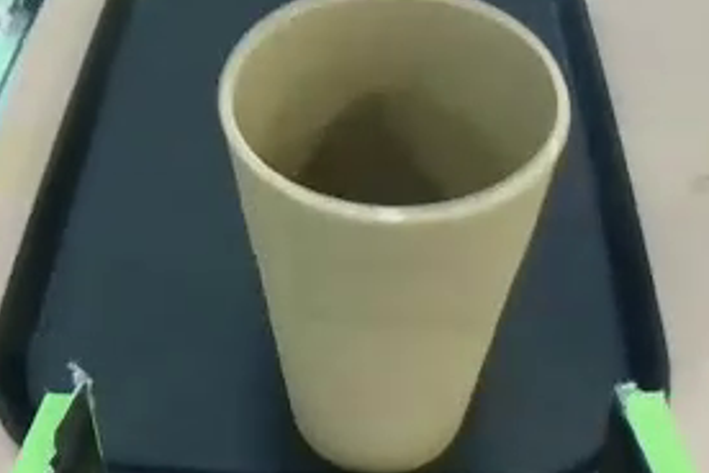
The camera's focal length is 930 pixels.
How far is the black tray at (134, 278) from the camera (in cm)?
40.4
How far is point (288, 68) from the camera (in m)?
0.26
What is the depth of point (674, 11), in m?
0.51
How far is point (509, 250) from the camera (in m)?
0.22
